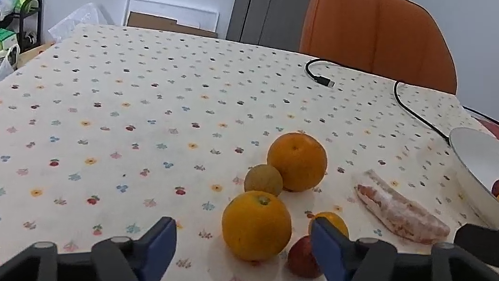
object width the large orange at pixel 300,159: 35 mm
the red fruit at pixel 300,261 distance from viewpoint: 178 mm
